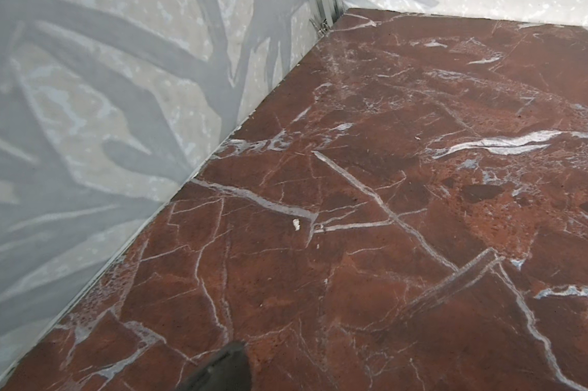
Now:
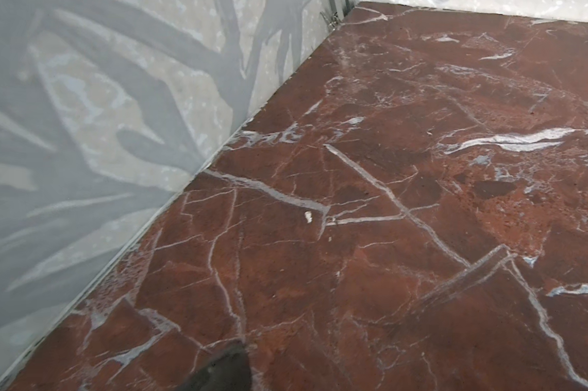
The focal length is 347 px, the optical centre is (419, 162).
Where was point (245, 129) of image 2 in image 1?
[233, 137]
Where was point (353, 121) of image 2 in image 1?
[341, 128]
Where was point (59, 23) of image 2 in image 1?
[41, 34]
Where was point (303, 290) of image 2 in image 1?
[291, 299]
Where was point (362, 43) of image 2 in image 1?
[351, 50]
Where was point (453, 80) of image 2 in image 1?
[441, 84]
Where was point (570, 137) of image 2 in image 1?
[556, 139]
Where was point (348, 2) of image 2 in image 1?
[337, 9]
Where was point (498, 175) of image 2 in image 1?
[486, 179]
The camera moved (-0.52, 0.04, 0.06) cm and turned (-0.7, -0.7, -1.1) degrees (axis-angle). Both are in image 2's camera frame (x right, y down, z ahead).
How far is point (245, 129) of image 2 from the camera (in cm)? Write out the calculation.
In image 1: (233, 137)
Lens distortion: small
Without the rotation = (233, 137) rotated by (0.7, 0.7, 1.1) degrees = (239, 129)
Shift in x = 239 − 245 = -6 px, too small to triangulate
Depth ≈ 28.4 cm
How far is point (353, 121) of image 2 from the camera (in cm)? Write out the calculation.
In image 1: (341, 128)
Lens distortion: small
Without the rotation = (341, 128) rotated by (0.7, 0.7, 1.1) degrees = (346, 122)
Shift in x = 346 − 353 = -7 px, too small to triangulate
Depth ≈ 28.3 cm
